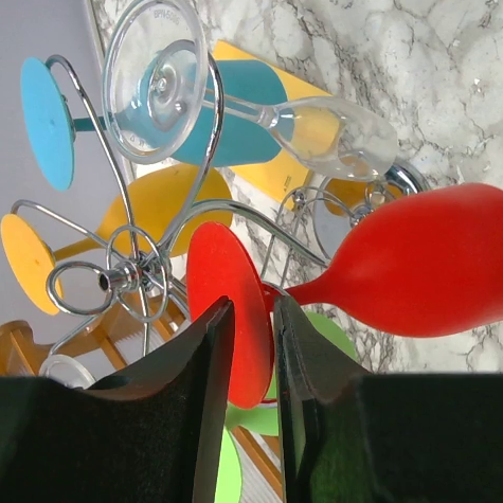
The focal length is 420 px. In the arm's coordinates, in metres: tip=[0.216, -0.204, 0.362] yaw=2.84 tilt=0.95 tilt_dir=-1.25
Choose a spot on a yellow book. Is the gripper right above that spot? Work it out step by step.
Yellow book: pixel (277, 175)
Where the gripper would land: (253, 305)
Error right in the picture ≈ -0.242 m (measured parallel to the ground, though from here the point appears right of the landing spot)
Error up in the picture ≈ 0.062 m
Picture right, in the arm's axes = (cos(yaw), sin(yaw)) = (cos(2.84), sin(2.84)) = (-0.955, 0.297)
Picture up, in the arm's axes = (-sin(yaw), cos(yaw)) = (-0.297, -0.955)
Move = error right × picture right + error up × picture up = -0.242 × (-0.955, 0.297) + 0.062 × (-0.297, -0.955) = (0.213, -0.131) m
New position = tip + move = (0.216, -0.204) + (0.213, -0.131) = (0.429, -0.335) m
Length of the move = √(0.213² + (-0.131)²) = 0.250 m
Lined up (within 0.02 m)? 0.250 ≥ 0.02, so no
